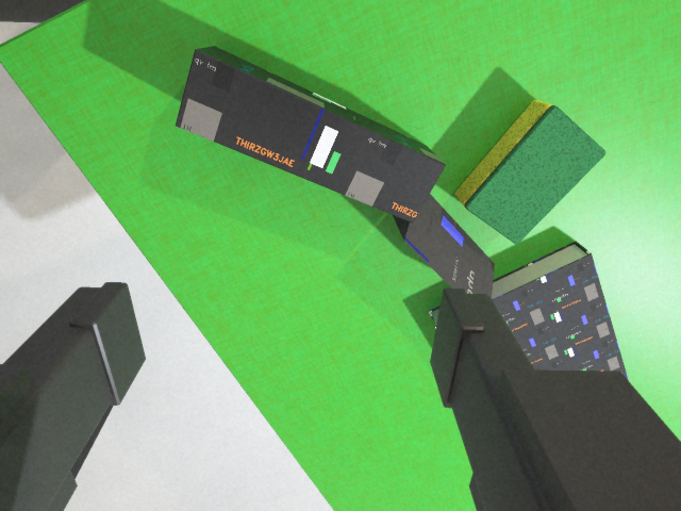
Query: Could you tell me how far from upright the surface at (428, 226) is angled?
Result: 30°.
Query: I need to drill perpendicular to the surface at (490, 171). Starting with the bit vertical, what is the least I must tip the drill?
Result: 87°.
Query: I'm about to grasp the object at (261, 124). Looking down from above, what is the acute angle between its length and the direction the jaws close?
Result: 22°.
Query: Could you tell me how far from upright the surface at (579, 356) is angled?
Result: 90°.
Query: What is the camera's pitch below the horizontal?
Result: 61°.
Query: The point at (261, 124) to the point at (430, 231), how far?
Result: 0.16 m.
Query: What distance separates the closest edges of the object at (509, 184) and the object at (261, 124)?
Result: 0.04 m.
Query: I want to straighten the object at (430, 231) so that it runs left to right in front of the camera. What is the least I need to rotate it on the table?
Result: 46°.
